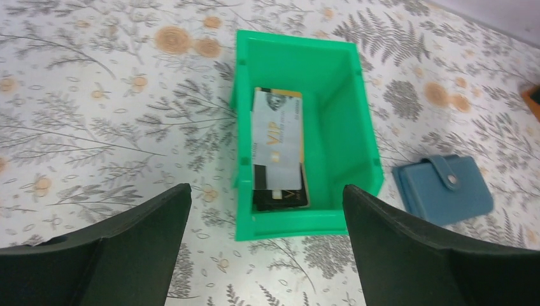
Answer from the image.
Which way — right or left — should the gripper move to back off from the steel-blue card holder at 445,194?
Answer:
left
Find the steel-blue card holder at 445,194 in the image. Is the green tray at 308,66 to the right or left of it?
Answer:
left
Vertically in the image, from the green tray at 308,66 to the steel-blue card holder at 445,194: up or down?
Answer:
down
